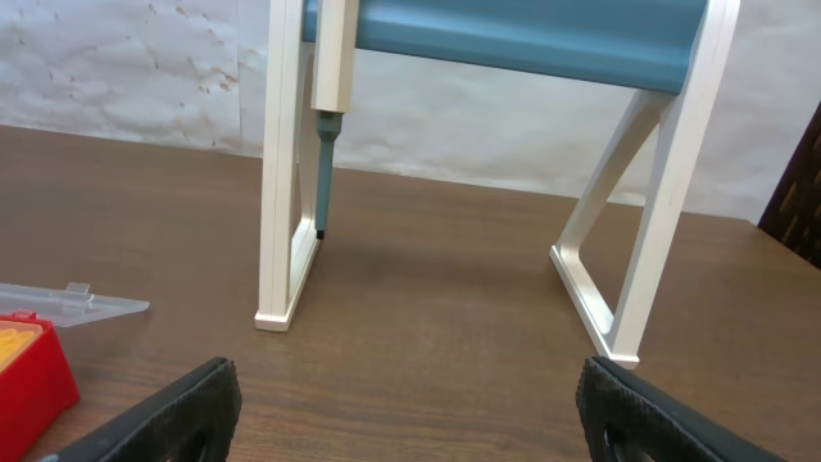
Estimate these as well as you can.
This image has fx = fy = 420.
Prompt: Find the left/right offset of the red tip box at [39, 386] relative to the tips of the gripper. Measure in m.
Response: Left 0.21 m.

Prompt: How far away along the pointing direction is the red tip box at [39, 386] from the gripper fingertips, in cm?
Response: Around 9 cm.

